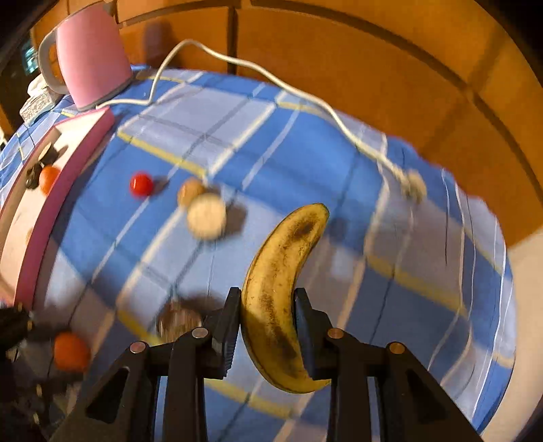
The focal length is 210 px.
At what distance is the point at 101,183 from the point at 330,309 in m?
0.267

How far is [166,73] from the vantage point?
0.280 metres

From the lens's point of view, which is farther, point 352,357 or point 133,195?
point 133,195

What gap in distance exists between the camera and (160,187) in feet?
0.606

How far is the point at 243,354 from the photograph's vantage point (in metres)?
0.137

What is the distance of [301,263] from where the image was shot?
117 millimetres

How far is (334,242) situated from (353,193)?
2.46 inches

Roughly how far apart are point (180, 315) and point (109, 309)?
0.076 meters

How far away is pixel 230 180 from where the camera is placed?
0.196 m

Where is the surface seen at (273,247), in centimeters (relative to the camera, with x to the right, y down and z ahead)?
(0.4, 0.5, 11.5)

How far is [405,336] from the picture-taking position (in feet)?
0.503

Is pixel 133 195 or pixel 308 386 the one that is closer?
pixel 308 386

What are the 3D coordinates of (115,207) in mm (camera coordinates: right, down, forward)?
(-152, -30, 168)

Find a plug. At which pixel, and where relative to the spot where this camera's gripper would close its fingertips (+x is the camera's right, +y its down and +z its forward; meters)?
(412,185), offset (0.182, -0.101, 0.081)

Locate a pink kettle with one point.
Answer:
[92, 61]

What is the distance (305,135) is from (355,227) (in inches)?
5.01

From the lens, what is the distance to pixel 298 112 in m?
0.246

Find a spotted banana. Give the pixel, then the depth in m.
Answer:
[278,282], 0.107 m

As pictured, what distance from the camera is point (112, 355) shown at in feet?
0.377

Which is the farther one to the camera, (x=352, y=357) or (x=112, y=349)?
(x=112, y=349)
